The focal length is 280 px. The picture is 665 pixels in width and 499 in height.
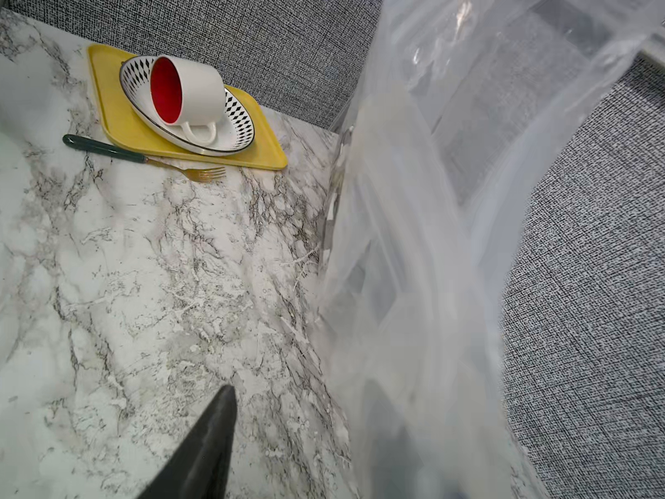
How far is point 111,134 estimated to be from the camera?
33.8 centimetres

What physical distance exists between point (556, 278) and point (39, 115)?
0.80 meters

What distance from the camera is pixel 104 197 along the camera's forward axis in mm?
295

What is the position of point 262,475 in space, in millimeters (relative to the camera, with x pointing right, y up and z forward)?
(-67, -197, 261)

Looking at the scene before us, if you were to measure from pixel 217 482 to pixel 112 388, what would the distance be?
215mm

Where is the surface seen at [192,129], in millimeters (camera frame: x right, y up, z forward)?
(-222, 176, 413)

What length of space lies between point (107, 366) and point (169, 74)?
14.89 inches

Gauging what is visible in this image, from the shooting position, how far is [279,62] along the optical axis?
0.63m

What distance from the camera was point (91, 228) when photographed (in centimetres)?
27.0

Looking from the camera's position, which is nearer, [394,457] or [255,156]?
[394,457]

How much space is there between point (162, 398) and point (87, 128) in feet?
1.08

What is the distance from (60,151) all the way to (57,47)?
0.21 meters

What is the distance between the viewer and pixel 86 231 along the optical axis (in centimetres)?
26.5

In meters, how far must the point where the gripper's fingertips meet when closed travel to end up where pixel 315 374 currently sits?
0.28

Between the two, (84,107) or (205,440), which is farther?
(84,107)

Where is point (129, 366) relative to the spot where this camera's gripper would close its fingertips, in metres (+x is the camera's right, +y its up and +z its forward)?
(-0.173, -0.050, 0.138)

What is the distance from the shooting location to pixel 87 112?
0.34 m

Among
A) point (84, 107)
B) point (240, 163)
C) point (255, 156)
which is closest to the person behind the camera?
point (84, 107)

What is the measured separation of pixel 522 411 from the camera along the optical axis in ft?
1.77

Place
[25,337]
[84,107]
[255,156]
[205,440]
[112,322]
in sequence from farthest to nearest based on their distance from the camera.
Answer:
[255,156] > [84,107] > [112,322] > [25,337] > [205,440]

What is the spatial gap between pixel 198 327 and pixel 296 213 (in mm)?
275

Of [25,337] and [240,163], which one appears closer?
[25,337]

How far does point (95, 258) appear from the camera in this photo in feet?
0.85

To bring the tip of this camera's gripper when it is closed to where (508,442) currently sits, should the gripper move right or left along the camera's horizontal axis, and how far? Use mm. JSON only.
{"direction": "right", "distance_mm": 313}

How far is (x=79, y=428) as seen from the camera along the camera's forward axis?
0.639 feet

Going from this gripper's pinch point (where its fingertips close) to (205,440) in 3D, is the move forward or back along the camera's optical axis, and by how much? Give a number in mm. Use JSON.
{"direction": "back", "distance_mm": 29}

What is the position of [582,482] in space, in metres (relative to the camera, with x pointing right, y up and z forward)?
(0.377, -0.332, 0.486)
